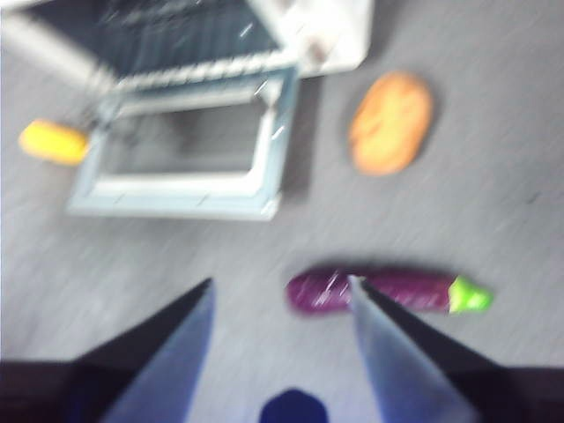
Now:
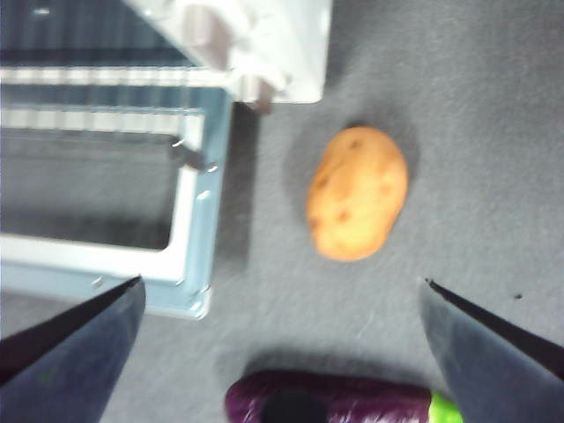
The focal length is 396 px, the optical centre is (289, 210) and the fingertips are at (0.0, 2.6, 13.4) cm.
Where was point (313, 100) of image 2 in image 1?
[358, 59]
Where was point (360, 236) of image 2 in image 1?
[392, 155]
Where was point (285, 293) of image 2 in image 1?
[338, 214]
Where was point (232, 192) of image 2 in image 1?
[300, 143]
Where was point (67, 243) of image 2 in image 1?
[179, 176]
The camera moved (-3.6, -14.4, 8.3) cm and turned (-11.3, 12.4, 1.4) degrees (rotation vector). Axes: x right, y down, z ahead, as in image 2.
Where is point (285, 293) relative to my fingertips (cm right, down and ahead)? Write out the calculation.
Match in image 1: (338, 214)
Lens distortion: small
Corrected for the turn = (338, 214) rotated by (11.3, -12.4, -1.4) degrees = (251, 135)
Disparity in y = 135 - 293 = -158 px
Pixels from centre = 135 - 210 = -75 px
Depth = (focal length × move down - pixels from centre × move ahead) / disparity = (396 × (-14.4) - (-75) × 8.3) / (-158) = (-5702.4 - (-622.5)) / (-158) = -5079.9 / (-158) = 32.2 cm
Right of the camera = (x - centre x) × depth / focal length = (285 - 289) × 32.2 / 396 = -0.3 cm
Down from the camera = (y - centre y) × depth / focal length = (293 - 210) × 32.2 / 396 = 6.7 cm
From the fingertips = (right, down, depth) - fingertips = (-0.3, 6.7, 32.2) - (0.0, 2.6, 13.4) = (-0.3, 4.1, 18.8) cm
Between the fingers? no
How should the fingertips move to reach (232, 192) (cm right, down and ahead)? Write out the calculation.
Match in image 1: (300, 143)
Lens distortion: small
Corrected for the turn = (300, 143) rotated by (11.3, -12.4, -1.4) degrees = (208, 57)
Disparity in y = 57 - 192 = -135 px
Pixels from centre = 57 - 210 = -153 px
Depth = (focal length × move down - pixels from centre × move ahead) / disparity = (396 × (-14.4) - (-153) × 8.3) / (-135) = (-5702.4 - (-1269.9)) / (-135) = -4432.5 / (-135) = 32.8 cm
Right of the camera = (x - centre x) × depth / focal length = (232 - 289) × 32.8 / 396 = -4.7 cm
Down from the camera = (y - centre y) × depth / focal length = (192 - 210) × 32.8 / 396 = -1.5 cm
From the fingertips = (right, down, depth) - fingertips = (-4.7, -1.5, 32.8) - (0.0, 2.6, 13.4) = (-4.7, -4.1, 19.4) cm
Between the fingers? no
